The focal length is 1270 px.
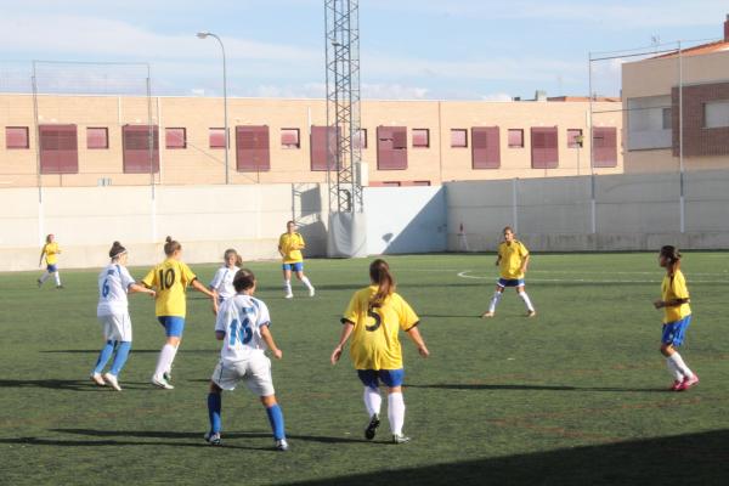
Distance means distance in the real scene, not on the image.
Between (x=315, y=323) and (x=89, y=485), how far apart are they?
13.7 metres

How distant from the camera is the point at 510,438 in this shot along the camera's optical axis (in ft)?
36.8

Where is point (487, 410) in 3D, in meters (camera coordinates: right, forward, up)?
(1.24, 12.77, -1.68)

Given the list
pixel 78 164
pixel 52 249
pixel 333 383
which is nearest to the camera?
pixel 333 383

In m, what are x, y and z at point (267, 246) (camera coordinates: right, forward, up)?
(-4.46, 58.62, -0.14)

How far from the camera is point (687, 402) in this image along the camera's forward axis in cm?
1291

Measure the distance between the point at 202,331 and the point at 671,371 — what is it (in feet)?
35.7

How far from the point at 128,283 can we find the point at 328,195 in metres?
46.4

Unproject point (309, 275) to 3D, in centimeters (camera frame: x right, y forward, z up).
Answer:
(-185, 4253, -108)

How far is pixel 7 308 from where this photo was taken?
99.3 feet

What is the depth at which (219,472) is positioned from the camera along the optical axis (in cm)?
1010

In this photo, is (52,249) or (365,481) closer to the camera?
(365,481)

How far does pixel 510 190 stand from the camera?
5962 cm

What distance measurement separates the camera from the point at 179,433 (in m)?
11.9

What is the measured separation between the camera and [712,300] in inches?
1014

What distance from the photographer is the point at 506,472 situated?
9789 millimetres

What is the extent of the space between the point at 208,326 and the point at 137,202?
1308 inches

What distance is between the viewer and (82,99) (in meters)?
68.6

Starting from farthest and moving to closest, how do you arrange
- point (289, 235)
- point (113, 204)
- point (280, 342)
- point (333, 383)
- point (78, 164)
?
1. point (78, 164)
2. point (113, 204)
3. point (289, 235)
4. point (280, 342)
5. point (333, 383)

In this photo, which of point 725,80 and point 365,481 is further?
point 725,80

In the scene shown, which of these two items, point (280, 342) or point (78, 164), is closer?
point (280, 342)

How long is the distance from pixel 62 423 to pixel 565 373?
6105mm

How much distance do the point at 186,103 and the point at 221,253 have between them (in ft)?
54.6
